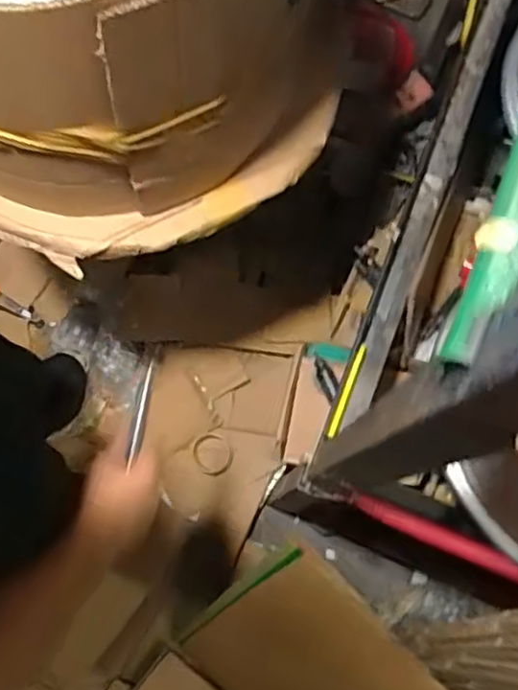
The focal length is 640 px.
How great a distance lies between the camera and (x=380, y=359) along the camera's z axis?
0.925 meters

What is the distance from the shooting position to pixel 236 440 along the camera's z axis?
1.453 meters

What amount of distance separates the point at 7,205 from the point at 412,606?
1.171 m

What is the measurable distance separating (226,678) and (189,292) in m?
0.844

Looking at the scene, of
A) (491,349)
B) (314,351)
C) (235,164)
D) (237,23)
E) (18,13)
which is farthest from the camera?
(314,351)

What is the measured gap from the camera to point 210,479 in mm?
1421

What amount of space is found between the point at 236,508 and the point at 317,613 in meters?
0.296

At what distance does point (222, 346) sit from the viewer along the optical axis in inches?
58.66

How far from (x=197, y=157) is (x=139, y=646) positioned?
104.7 cm

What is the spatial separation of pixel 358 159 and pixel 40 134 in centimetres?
112.1

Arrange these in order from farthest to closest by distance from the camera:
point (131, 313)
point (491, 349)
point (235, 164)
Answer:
point (131, 313), point (235, 164), point (491, 349)

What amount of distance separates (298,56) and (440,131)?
366 millimetres

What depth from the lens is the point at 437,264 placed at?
1357 mm

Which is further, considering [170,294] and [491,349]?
[170,294]

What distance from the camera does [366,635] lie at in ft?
3.722

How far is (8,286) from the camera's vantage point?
1543 millimetres

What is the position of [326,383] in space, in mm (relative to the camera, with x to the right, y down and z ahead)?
(106, 69, 1090)

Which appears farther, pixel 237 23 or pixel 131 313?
pixel 131 313

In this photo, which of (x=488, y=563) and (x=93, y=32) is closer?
(x=93, y=32)

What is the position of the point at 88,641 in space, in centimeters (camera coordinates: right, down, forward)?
(-36.6, 63.0, 131.1)

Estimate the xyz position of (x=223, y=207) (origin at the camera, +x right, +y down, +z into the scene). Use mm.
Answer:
(-47, -159, 762)

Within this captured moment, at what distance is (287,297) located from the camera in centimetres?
152.9

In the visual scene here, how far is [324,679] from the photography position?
1123 mm
